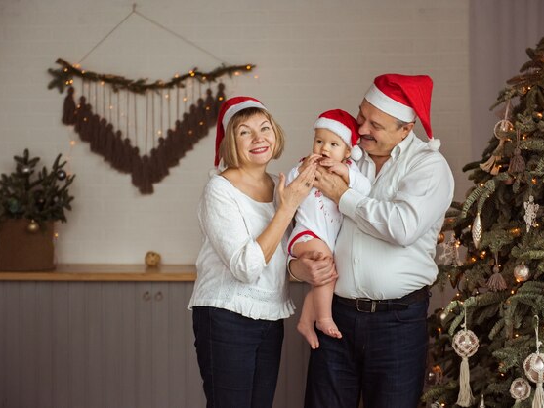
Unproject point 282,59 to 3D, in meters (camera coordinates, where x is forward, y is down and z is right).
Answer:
(5.02, -0.94, 0.07)

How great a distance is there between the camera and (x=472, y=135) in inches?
189

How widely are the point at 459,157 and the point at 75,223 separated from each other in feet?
8.35

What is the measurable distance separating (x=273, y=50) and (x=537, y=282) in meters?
2.61

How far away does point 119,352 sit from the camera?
4.69 m

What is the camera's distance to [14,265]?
15.6 ft

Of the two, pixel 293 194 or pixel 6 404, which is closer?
pixel 293 194

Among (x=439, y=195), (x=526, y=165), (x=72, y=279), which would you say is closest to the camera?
(x=439, y=195)

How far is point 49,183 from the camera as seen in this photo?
4884mm

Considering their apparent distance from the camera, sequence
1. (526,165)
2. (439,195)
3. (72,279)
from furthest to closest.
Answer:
(72,279), (526,165), (439,195)

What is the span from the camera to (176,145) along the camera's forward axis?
507 cm

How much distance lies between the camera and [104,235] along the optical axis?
16.9 ft

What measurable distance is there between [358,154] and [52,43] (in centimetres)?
305

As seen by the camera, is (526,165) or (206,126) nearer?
(526,165)

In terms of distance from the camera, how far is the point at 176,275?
182 inches

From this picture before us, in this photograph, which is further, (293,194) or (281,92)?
(281,92)

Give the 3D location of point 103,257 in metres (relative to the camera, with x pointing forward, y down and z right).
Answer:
(5.16, 0.35, -1.12)

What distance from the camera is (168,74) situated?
5094 millimetres

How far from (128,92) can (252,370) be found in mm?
2875

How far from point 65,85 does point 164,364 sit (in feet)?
6.38

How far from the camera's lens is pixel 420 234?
2617 mm

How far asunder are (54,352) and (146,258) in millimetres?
807

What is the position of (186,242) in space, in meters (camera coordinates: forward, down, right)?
(5.12, 0.25, -0.57)
